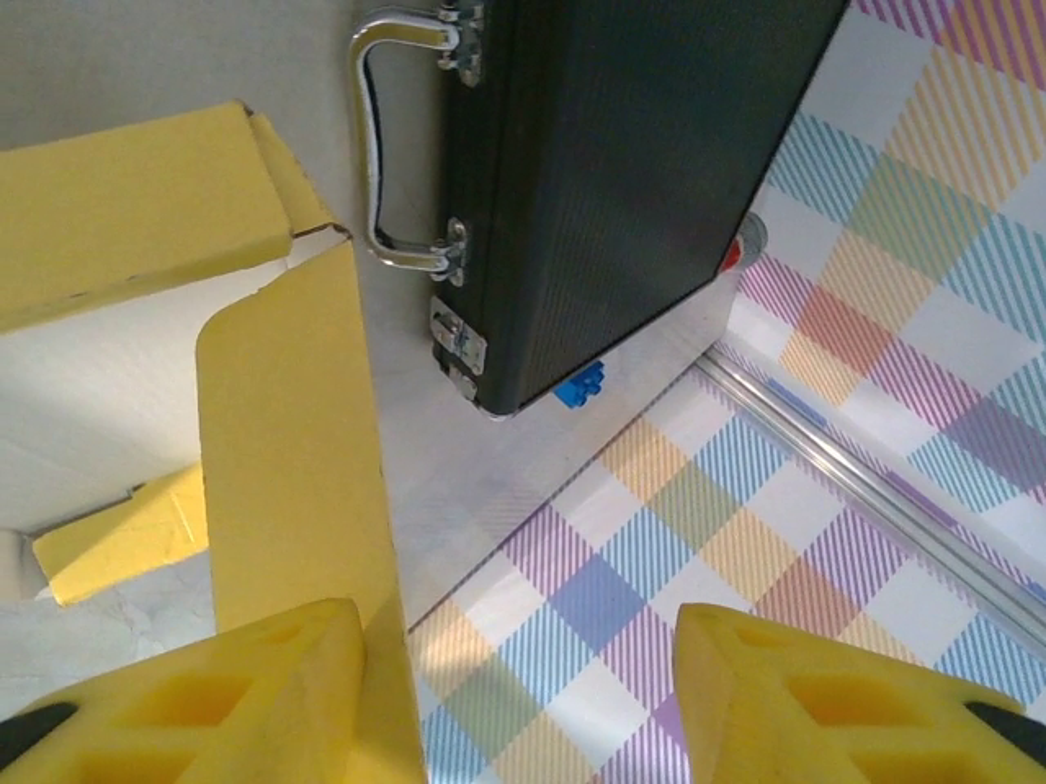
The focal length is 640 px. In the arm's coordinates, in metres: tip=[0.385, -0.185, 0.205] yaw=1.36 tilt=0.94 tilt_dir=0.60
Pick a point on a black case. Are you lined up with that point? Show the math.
Black case: pixel (621, 180)
Where the gripper would land, going straight down: (358, 468)
Offset right in the image ~ 0.166 m
Offset up in the image ~ -0.085 m, after correcting for the viewing angle (in raw pixels, the point is above the landing spot)
Image right, in the arm's axes = (cos(yaw), sin(yaw)) = (cos(1.36), sin(1.36)) = (0.209, 0.978)
Image up, in the arm's axes = (-sin(yaw), cos(yaw)) = (-0.978, 0.209)
Move = offset right * image right + offset up * image up = 0.166 * (0.209, 0.978) + (-0.085) * (-0.978, 0.209) = (0.118, 0.145) m
Target = tip + move = (0.385, -0.185) + (0.118, 0.145) = (0.503, -0.040) m
Length of the move = sqrt(0.118**2 + 0.145**2) = 0.187 m
Lined up (within 0.02 m)? 0.187 >= 0.02, so no
